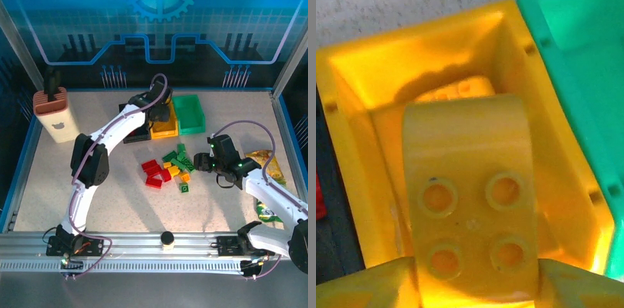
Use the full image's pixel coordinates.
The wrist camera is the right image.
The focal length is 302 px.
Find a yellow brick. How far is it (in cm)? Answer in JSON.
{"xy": [472, 187], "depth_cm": 7.7}
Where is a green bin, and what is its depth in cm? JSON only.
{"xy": [572, 25], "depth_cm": 21.1}
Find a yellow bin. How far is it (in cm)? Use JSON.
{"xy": [352, 64], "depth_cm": 16.9}
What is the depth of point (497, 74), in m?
0.207
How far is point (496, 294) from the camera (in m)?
0.082
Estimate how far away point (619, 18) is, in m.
0.221
